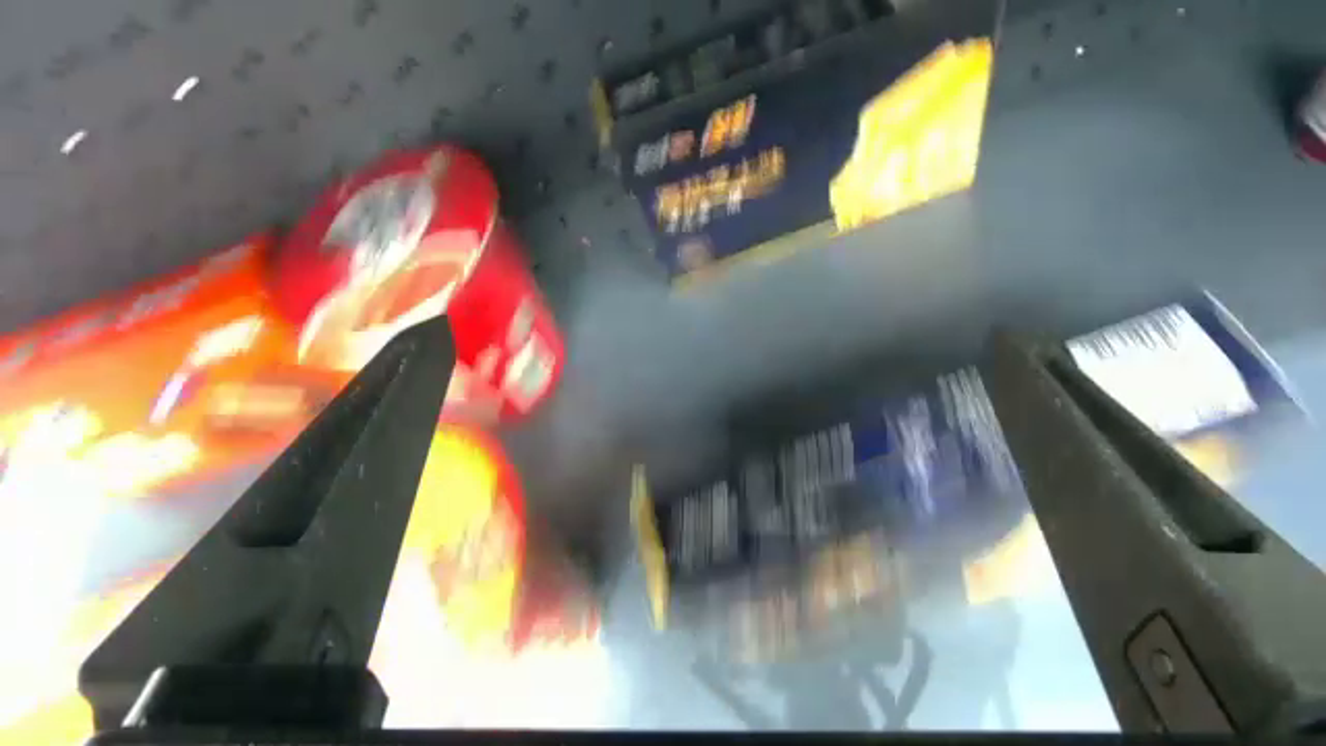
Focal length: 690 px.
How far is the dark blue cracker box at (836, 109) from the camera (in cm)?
28.7
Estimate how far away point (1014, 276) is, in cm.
31.2
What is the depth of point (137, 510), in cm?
39.0
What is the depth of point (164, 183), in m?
0.29
